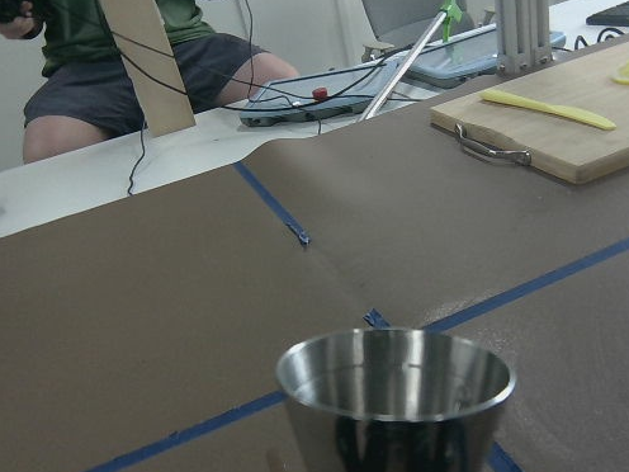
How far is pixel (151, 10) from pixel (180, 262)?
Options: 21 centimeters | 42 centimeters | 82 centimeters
82 centimeters
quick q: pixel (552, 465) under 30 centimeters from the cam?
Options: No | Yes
Yes
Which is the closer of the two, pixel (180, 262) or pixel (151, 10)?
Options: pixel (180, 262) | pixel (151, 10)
pixel (180, 262)
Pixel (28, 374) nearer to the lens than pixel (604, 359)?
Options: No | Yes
No
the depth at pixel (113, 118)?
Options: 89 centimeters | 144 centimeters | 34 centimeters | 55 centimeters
144 centimeters
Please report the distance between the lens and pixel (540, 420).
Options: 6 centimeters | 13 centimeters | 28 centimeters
28 centimeters
